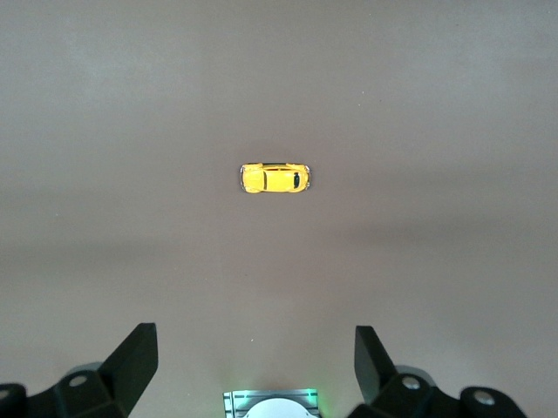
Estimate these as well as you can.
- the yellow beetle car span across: 0.049 m.
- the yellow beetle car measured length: 0.112 m.
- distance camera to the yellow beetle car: 0.528 m.
